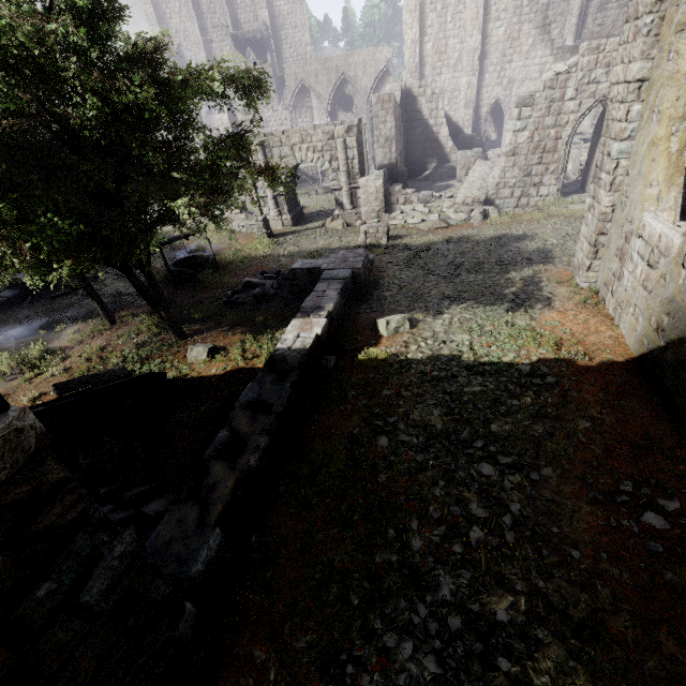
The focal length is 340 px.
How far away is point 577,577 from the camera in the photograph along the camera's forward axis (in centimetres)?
394

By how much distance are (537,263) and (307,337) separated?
8815 mm

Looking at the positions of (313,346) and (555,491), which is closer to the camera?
(555,491)

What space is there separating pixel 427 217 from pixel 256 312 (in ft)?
36.3

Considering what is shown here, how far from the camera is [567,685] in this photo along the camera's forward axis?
310 cm

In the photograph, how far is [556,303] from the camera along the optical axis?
9.11 metres

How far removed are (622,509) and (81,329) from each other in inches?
593

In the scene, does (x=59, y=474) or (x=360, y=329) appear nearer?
(x=59, y=474)

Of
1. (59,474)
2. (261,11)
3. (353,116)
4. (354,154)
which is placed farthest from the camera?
(261,11)

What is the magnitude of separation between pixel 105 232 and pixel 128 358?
399 centimetres

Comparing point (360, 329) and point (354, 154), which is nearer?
point (360, 329)

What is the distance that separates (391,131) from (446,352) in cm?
1826

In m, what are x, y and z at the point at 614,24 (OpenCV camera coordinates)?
(25.60, -30.04, 32.31)

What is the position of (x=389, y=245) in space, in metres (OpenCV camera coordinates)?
(2.10, -4.37, 15.47)

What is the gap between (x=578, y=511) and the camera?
4.55 meters

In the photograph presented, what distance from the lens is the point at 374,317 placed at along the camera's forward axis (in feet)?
32.7

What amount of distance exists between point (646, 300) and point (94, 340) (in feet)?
47.8

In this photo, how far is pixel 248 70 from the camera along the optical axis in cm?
628

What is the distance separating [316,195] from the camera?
28422mm

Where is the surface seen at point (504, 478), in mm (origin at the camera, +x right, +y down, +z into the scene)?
(2386, 2006, 5074)

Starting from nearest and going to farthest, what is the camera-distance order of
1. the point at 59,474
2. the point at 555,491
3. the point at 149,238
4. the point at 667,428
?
the point at 59,474 → the point at 555,491 → the point at 667,428 → the point at 149,238

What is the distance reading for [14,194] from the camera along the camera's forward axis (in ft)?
19.3

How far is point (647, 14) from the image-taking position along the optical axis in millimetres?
6734
